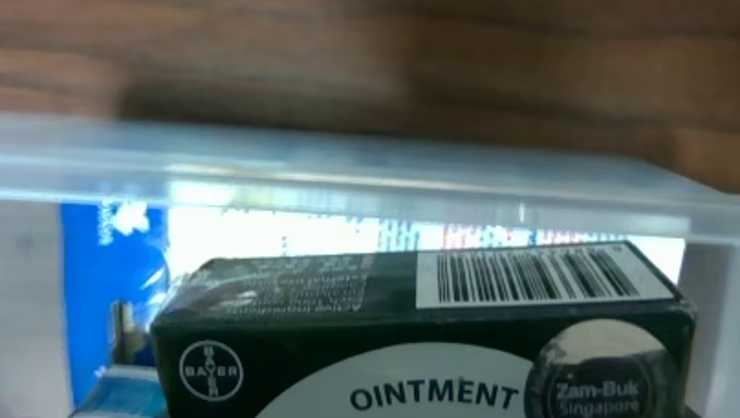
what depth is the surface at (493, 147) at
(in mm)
183
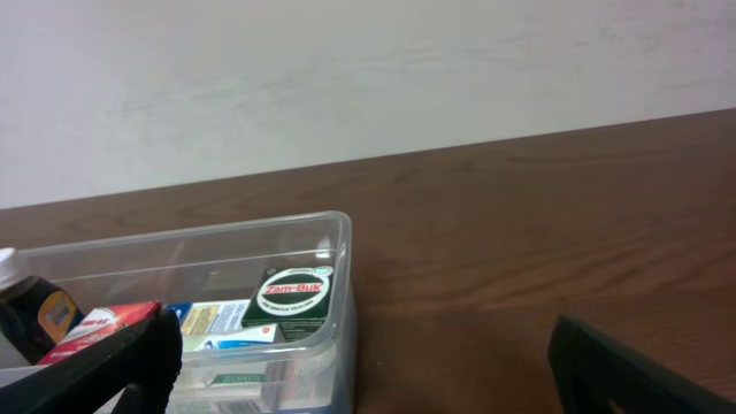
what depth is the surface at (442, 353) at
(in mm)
281
